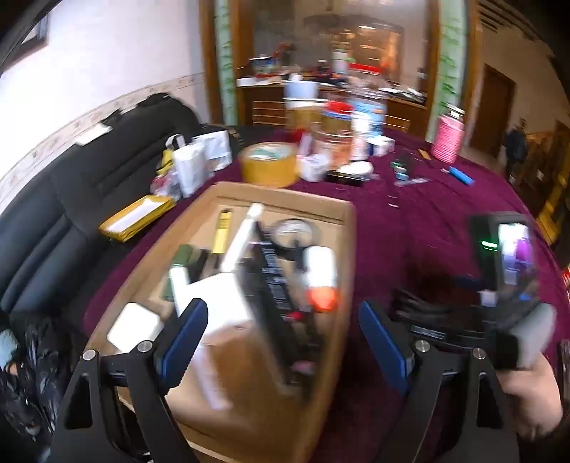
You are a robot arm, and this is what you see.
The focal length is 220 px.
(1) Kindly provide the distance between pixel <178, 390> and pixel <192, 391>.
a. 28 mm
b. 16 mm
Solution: b
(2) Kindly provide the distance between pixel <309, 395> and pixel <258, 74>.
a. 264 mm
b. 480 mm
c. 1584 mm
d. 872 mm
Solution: c
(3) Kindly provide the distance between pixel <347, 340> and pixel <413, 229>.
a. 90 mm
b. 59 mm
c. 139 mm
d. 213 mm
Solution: d
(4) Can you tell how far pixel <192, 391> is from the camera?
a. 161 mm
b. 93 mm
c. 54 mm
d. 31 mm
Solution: a
